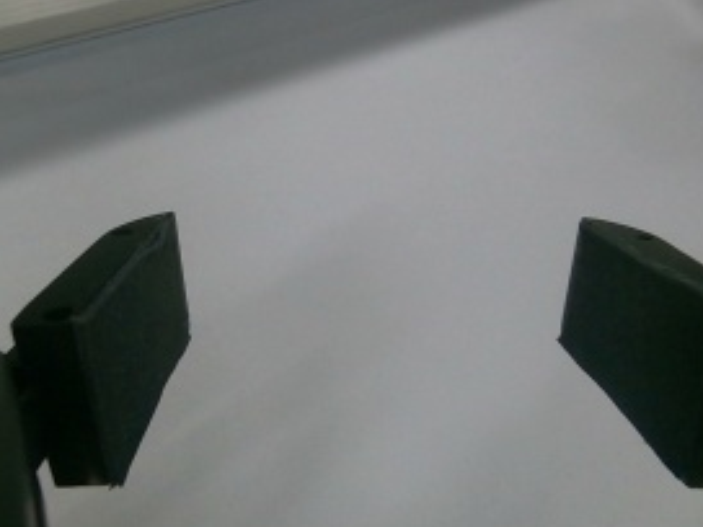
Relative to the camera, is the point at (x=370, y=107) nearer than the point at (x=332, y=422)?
no
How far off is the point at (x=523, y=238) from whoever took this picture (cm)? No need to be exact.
22 centimeters
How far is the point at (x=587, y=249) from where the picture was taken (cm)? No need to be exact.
10 centimeters
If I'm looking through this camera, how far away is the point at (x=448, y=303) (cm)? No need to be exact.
19 centimeters
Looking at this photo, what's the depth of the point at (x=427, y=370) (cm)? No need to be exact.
18 centimeters
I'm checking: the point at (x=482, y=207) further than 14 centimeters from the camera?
yes
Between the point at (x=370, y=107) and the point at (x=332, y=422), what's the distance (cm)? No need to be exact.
13 centimeters
